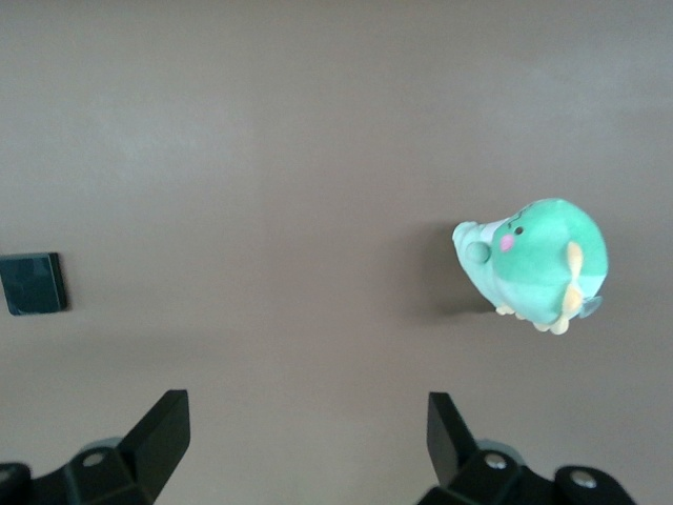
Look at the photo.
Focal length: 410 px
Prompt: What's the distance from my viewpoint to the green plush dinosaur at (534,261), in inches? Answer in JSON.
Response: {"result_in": 15.1}

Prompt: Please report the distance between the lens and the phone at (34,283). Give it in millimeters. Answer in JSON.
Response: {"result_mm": 551}

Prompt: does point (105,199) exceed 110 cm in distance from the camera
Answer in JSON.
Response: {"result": false}

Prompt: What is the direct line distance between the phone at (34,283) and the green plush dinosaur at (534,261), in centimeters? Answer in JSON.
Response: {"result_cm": 62.6}

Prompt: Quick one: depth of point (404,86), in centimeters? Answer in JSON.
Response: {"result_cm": 51.4}

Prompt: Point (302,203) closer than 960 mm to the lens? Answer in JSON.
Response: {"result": true}

